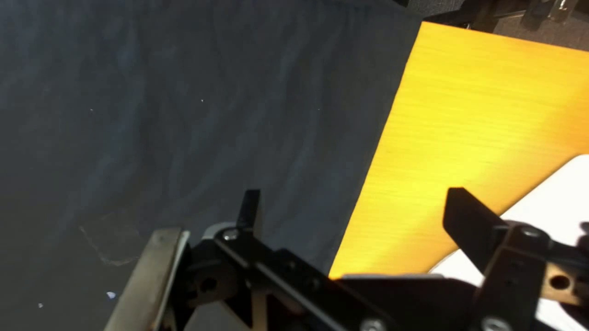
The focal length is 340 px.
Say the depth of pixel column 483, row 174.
Roughly 34.3 cm from the viewpoint.
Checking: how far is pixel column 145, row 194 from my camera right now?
Roughly 30.9 cm.
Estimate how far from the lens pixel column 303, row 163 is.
Looks like 31.7 cm.
